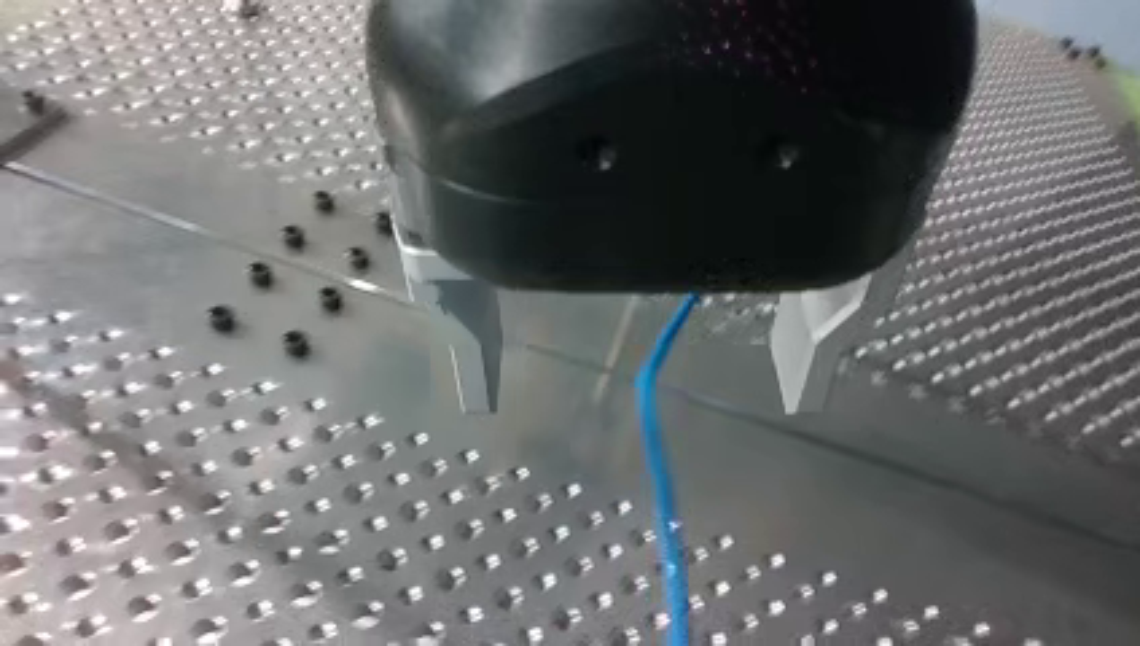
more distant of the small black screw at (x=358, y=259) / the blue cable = The small black screw
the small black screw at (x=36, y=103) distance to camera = 382 millimeters
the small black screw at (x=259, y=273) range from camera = 344 millimeters
